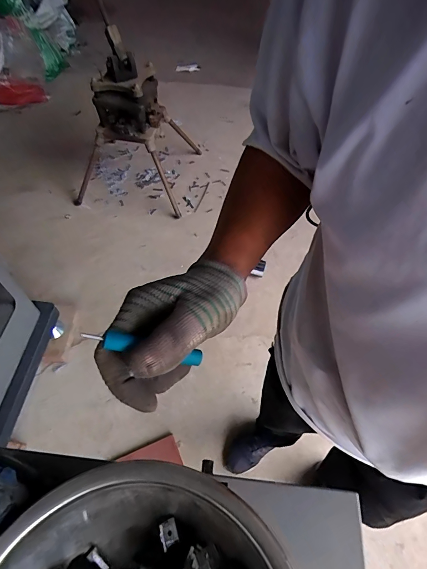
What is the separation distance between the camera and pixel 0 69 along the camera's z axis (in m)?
2.032

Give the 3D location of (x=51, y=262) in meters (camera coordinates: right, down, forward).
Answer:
(-0.754, -0.102, 1.569)

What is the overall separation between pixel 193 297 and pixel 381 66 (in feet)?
0.583

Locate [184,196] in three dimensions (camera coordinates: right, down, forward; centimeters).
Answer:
(-15.6, -48.4, 184.2)

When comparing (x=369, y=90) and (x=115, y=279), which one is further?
(x=115, y=279)

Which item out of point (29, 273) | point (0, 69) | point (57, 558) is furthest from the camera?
point (0, 69)

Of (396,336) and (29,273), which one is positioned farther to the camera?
(29,273)

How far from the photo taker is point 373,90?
0.653 feet

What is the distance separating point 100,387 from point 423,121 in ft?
4.398

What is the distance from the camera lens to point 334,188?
24.9 centimetres

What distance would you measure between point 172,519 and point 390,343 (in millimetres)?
240

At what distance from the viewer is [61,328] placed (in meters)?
1.365

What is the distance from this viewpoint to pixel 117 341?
0.221 meters

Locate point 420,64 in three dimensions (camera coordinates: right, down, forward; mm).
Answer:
(102, -108, 166)

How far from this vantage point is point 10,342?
1.096m

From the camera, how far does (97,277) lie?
5.140 feet

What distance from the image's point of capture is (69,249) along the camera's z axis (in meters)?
1.636

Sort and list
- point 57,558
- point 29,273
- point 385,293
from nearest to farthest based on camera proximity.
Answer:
point 385,293 → point 57,558 → point 29,273

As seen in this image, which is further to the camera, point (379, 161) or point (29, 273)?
point (29, 273)

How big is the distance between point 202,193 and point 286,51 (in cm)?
165.7

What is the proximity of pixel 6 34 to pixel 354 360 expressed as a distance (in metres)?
2.717

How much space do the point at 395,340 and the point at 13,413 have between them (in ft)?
4.030

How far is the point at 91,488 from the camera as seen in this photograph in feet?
0.821
